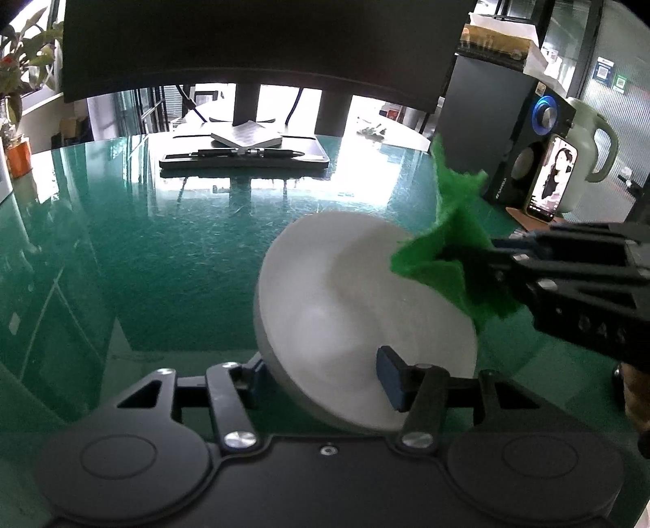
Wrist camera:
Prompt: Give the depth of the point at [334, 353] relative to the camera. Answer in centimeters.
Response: 13.0

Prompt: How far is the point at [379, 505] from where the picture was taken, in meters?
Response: 0.042

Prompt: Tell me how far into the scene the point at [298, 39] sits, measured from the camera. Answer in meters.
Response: 0.279

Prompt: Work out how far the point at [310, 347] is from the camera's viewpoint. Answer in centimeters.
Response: 12.4

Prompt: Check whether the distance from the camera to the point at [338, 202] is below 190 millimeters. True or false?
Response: false

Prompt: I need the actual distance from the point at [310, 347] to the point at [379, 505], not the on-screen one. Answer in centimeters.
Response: 8.4

